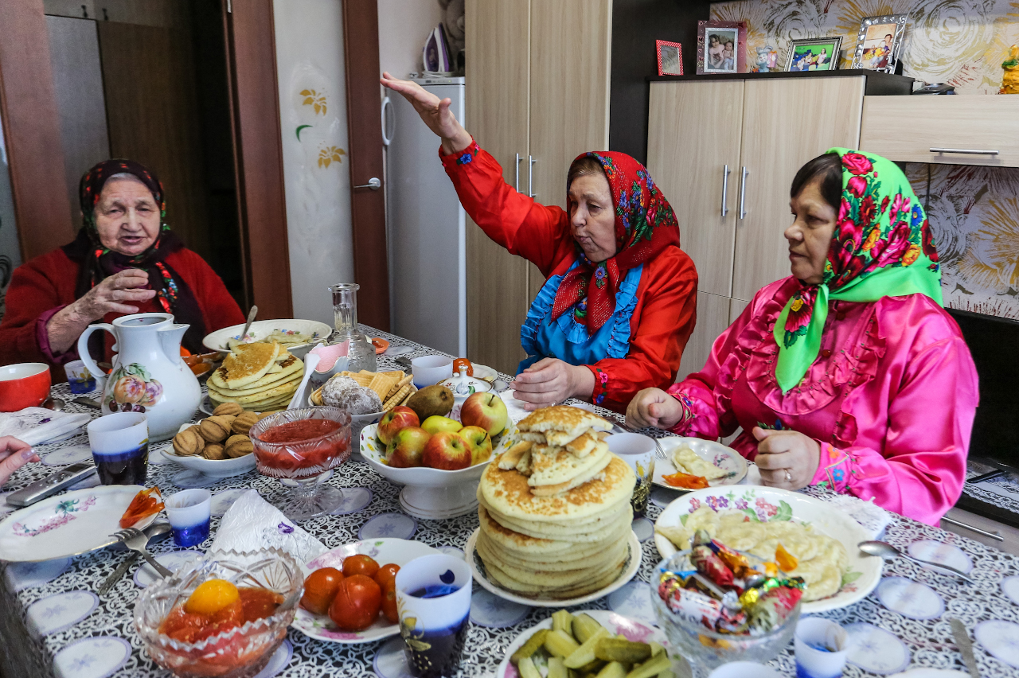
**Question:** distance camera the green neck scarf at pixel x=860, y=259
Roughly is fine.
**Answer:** 150 centimeters

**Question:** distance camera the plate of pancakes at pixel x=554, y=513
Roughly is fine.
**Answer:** 101 centimeters

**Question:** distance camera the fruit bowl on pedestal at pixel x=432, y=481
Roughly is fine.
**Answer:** 122 centimeters

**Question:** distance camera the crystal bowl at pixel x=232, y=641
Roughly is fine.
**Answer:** 93 centimeters

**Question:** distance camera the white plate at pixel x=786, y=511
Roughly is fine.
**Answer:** 122 centimeters

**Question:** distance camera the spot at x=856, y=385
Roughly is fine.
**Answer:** 150 centimeters

